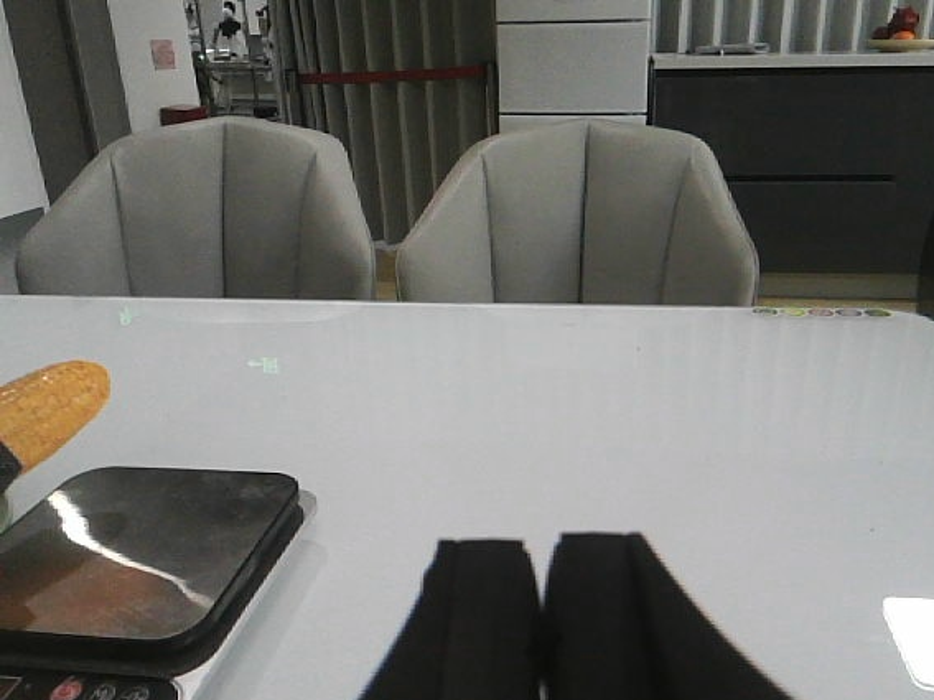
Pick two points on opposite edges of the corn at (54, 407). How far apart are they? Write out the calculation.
Physical size ~ 3.4 cm
Edges: (33, 371), (72, 438)
Apparent size = sqrt((72 - 33)**2 + (438 - 371)**2) = 78 px
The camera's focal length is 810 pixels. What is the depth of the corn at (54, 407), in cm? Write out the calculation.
Distance = focal length * physical size / apparent size = 810 * 3.4 / 78 = 35.3 cm
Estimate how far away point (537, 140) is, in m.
1.139
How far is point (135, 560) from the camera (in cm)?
39.0
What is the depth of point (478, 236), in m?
1.124
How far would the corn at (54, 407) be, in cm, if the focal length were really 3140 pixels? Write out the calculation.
Distance = focal length * physical size / apparent size = 3140 * 3.4 / 78 = 136.9 cm
